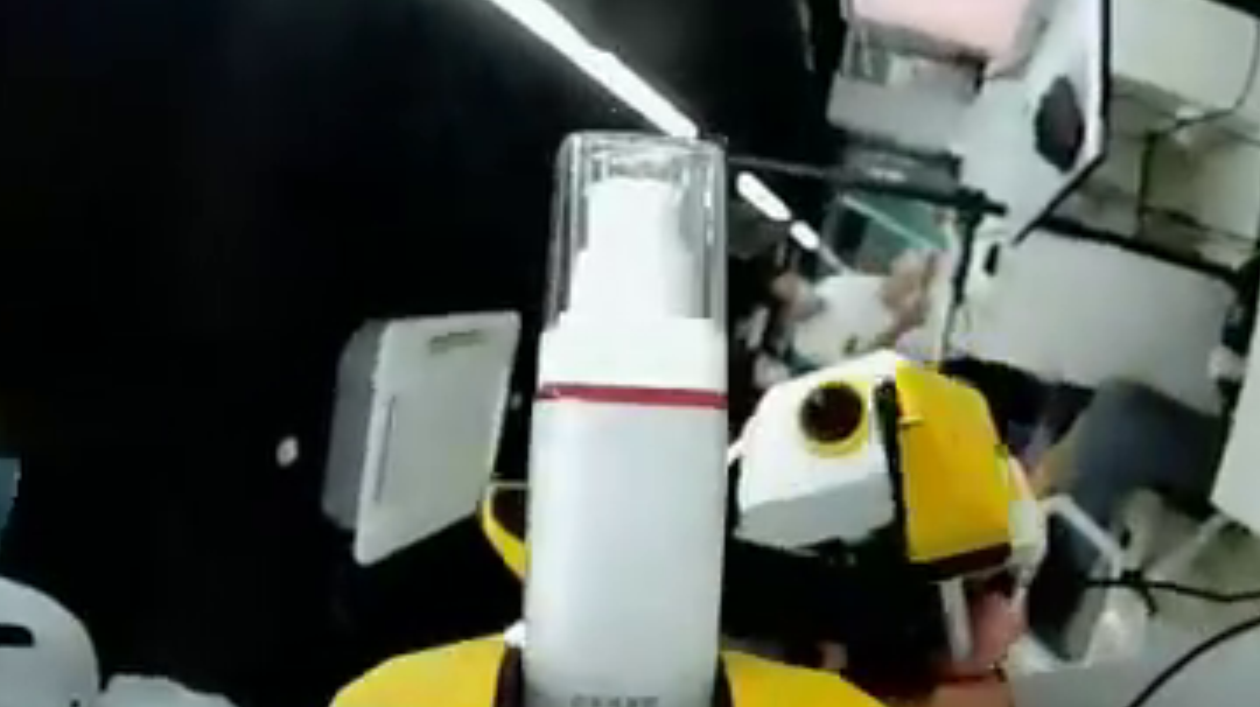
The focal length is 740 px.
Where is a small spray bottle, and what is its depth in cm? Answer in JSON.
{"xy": [624, 435], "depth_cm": 10.2}
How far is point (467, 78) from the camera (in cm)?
286.4
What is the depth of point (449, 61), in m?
2.755
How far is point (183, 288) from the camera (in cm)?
204.5
